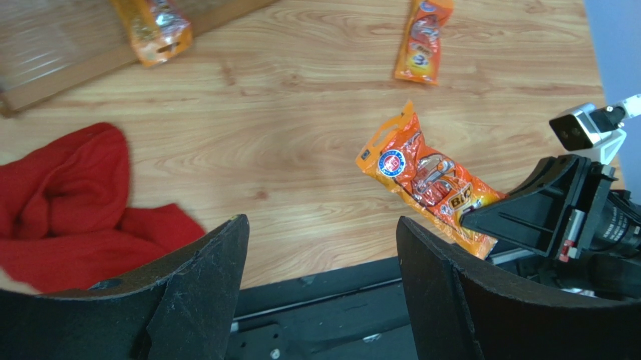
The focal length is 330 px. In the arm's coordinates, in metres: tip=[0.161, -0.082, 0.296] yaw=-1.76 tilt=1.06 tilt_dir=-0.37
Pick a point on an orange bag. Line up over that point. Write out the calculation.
Orange bag: at (419, 174)
Spot straight below the gripper: (254, 229)
Offset right in the picture ≈ 0.130 m
Offset up in the picture ≈ 0.052 m
Picture right, in the arm's axes = (cos(yaw), sin(yaw)) = (cos(-1.76), sin(-1.76)) = (-0.188, -0.982)
Picture up, in the arm's axes = (-sin(yaw), cos(yaw)) = (0.982, -0.188)
Move = offset right × picture right + offset up × picture up = 0.130 × (-0.188, -0.982) + 0.052 × (0.982, -0.188) = (0.027, -0.137) m
Goal = tip + move = (0.161, -0.082) + (0.027, -0.137) = (0.188, -0.219) m
Length of the move = √(0.027² + (-0.137)²) = 0.140 m
Lined up before the move (within 0.02 m)? 0.140 ≥ 0.02, so no
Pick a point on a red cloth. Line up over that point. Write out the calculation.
Red cloth: at (76, 239)
Spot straight below the gripper: (254, 229)
Offset right in the picture ≈ -0.177 m
Offset up in the picture ≈ -0.012 m
Picture right, in the arm's axes = (cos(yaw), sin(yaw)) = (cos(-1.76), sin(-1.76)) = (-0.188, -0.982)
Picture up, in the arm's axes = (-sin(yaw), cos(yaw)) = (0.982, -0.188)
Move = offset right × picture right + offset up × picture up = -0.177 × (-0.188, -0.982) + (-0.012) × (0.982, -0.188) = (0.021, 0.176) m
Goal = tip + move = (0.161, -0.082) + (0.021, 0.176) = (0.182, 0.094) m
Length of the move = √(0.021² + 0.176²) = 0.177 m
Lined up before the move (within 0.02 m)? 0.177 ≥ 0.02, so no
